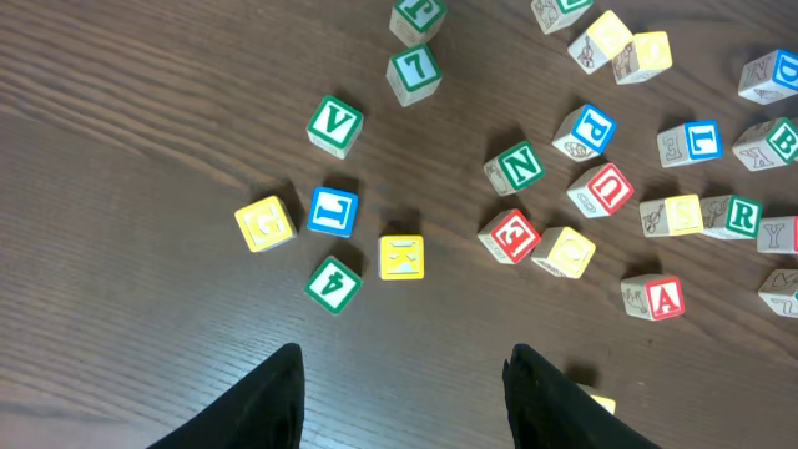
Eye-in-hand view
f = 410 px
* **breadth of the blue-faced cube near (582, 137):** 3.9cm
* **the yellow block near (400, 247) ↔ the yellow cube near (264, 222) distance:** 9.4cm
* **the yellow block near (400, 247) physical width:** 3.0cm
